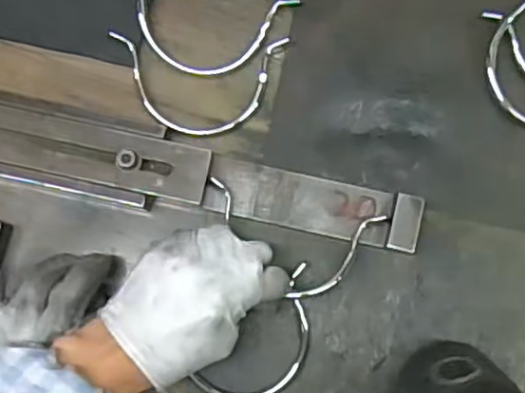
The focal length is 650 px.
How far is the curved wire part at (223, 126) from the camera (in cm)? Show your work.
Opposite edges: (109, 34), (290, 40)
Real size ≈ 13.0 cm
Apparent size = √((290 − 109)² + (40 − 34)²) = 181 px
Depth = focal length × real size ÷ apparent size = 650 × 13.0 ÷ 181 = 46.7 cm
